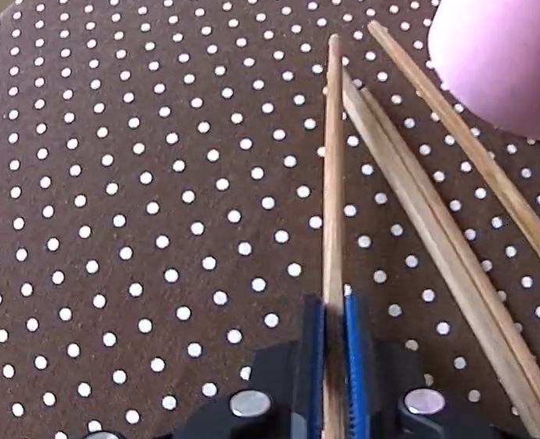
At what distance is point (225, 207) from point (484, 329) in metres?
0.091

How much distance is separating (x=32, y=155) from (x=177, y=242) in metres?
0.066

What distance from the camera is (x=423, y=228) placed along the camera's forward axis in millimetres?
150

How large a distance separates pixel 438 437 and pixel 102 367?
100mm

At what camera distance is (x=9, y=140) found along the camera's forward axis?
0.160 m

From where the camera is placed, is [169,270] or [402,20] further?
[402,20]

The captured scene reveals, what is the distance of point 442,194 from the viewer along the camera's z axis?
0.156 meters

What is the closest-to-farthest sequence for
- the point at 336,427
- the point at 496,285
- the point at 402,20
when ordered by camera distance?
1. the point at 336,427
2. the point at 496,285
3. the point at 402,20

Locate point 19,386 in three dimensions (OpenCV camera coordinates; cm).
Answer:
(-7.8, 5.2, 12.6)

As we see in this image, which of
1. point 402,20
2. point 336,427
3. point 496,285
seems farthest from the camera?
point 402,20

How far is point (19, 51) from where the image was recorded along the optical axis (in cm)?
17.7

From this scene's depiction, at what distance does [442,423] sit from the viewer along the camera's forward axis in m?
0.069

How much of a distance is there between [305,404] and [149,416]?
0.217 feet

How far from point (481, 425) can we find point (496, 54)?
0.128m

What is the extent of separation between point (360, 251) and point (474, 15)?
9.1cm

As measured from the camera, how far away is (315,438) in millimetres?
74

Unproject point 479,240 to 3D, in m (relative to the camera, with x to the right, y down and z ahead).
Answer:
(0.070, 0.008, 0.149)

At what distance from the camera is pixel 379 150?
16.0 cm

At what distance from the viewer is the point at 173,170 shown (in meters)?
0.157

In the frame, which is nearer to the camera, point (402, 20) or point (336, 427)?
point (336, 427)

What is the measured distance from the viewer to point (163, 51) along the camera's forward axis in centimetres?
17.8

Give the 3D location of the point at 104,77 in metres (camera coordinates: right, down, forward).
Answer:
(-0.065, -0.054, 0.172)

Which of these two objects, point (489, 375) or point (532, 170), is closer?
point (489, 375)
